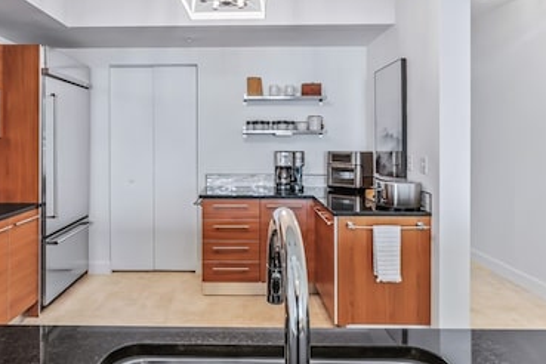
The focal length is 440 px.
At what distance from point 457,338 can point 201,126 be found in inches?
147

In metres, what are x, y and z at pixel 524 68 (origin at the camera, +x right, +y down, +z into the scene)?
(2.20, -1.02, 4.05)

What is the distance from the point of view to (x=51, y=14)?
3.10 metres

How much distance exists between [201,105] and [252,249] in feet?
5.21

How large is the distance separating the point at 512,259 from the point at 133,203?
3695 millimetres

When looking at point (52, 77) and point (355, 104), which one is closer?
point (52, 77)

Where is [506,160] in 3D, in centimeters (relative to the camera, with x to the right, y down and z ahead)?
(219, -23, 441)

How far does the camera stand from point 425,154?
313 cm

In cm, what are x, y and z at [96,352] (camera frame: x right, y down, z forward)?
(-38, 36, 96)

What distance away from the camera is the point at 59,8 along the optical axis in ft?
10.7

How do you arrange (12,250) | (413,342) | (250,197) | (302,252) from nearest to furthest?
(302,252) → (413,342) → (12,250) → (250,197)

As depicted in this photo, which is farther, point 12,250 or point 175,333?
point 12,250

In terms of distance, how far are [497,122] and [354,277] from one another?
8.04 feet

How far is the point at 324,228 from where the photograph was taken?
345 centimetres

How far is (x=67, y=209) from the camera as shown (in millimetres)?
3744

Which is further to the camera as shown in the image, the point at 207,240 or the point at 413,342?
the point at 207,240

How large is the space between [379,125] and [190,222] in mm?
2135

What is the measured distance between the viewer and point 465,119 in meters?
2.89

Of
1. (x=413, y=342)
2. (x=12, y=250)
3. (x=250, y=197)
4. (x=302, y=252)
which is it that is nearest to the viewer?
(x=302, y=252)

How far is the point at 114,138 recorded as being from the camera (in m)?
4.48

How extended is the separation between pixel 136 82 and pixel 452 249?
3298 mm

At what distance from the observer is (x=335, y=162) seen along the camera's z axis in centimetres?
445

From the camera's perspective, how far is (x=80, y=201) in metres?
4.10
